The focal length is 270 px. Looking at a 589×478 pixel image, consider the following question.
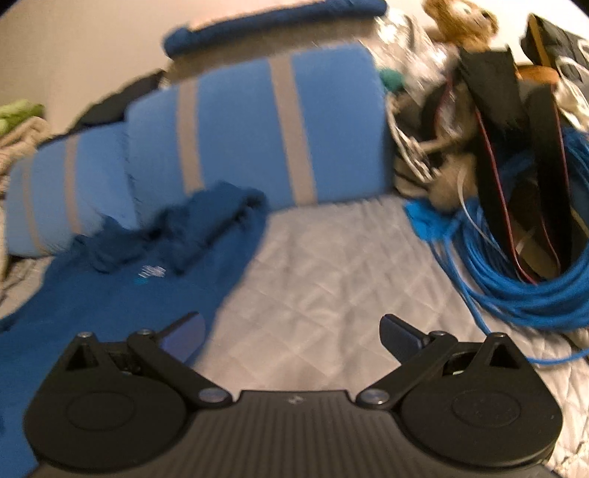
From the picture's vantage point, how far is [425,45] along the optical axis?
49.5 cm

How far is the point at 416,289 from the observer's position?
12.46 inches

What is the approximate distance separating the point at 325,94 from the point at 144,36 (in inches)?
29.53

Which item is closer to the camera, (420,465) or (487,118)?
(420,465)

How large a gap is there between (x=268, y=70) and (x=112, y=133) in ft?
1.377

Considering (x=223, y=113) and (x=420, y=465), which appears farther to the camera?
(x=223, y=113)

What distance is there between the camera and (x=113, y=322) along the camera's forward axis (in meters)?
0.320

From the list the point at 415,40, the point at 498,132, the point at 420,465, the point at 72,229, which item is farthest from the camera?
the point at 72,229

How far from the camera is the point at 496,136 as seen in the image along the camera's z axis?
1.098ft

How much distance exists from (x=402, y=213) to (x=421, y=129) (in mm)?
163

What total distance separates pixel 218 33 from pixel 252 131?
0.931 feet

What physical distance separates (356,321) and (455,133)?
35.5 cm

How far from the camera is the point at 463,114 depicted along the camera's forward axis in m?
0.380

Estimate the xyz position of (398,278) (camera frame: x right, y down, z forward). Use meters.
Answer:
(0.133, 0.050, 0.338)

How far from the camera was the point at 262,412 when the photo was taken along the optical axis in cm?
5.1

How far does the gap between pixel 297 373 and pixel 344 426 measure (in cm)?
21.7

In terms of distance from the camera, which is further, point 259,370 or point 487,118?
point 487,118

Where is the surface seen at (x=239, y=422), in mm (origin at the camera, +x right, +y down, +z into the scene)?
(-11, 37, 47)

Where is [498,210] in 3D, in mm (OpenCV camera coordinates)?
(274, -42, 301)

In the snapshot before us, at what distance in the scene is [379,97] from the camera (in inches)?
18.61

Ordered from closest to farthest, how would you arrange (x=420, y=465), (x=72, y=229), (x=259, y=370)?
1. (x=420, y=465)
2. (x=259, y=370)
3. (x=72, y=229)

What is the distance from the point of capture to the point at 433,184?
43.7 centimetres

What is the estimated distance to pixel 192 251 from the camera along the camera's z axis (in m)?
0.413
